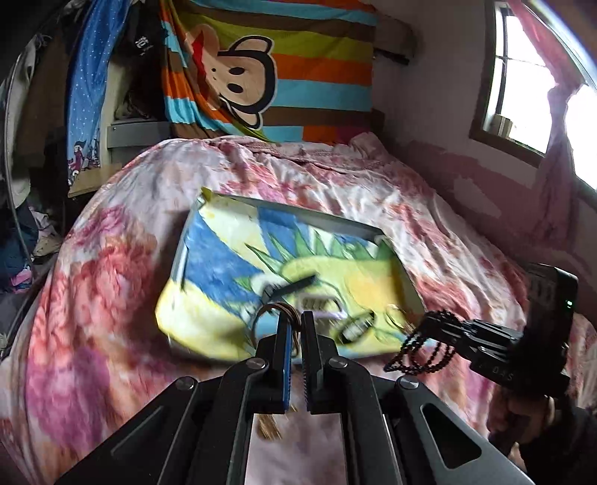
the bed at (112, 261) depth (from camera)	9.5 inches
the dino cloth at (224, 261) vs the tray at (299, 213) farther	The tray
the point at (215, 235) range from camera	12.6 inches
